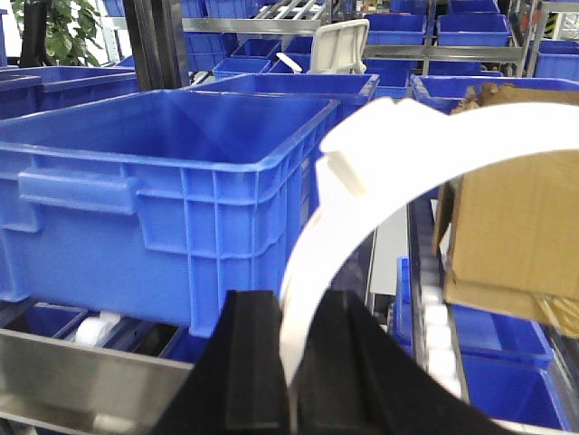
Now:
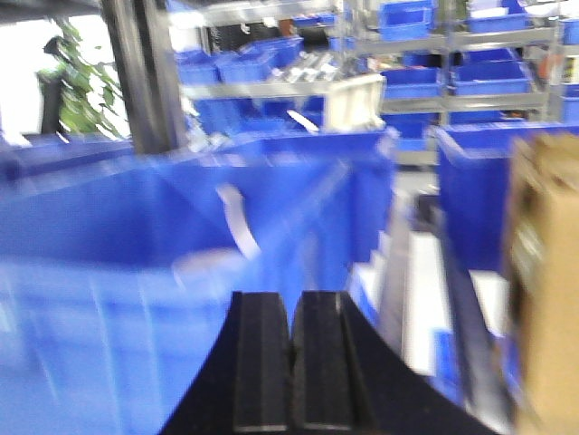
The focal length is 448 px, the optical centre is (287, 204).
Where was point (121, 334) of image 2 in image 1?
[196, 191]
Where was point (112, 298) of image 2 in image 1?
[193, 167]
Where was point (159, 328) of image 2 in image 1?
[221, 191]
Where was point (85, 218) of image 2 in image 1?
[115, 134]
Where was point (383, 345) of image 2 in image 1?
on the gripper
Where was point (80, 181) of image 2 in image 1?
[112, 102]
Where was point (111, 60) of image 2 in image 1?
out of view
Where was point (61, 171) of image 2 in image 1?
[75, 94]
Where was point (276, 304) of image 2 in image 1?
on the gripper
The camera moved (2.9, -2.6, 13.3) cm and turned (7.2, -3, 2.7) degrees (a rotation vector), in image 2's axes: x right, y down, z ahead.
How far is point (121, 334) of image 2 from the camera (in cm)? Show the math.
Same point in image 1: (196, 191)
Lens distortion: small
With the camera's turn undone = (196, 191) rotated by (-7.2, 3, -2.7) degrees = (221, 251)
Disparity in x = 221 - 121 = 100 px
Pixels from centre = 221 - 287 = -66 px
Depth = (focal length * move right - pixels from centre * move ahead) / disparity = (448 * 2.9 - (-66) * 13.3) / 100 = (1299.2 - (-877.8)) / 100 = 2177 / 100 = 21.8 cm
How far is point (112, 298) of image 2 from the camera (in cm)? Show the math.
Same point in image 1: (193, 167)
Lens distortion: small
With the camera's turn undone = (193, 167) rotated by (-7.2, 3, -2.7) degrees = (217, 227)
Disparity in x = 217 - 112 = 105 px
Pixels from centre = 217 - 287 = -70 px
Depth = (focal length * move right - pixels from centre * move ahead) / disparity = (448 * 2.9 - (-70) * 13.3) / 105 = (1299.2 - (-931)) / 105 = 2230.2 / 105 = 21.2 cm
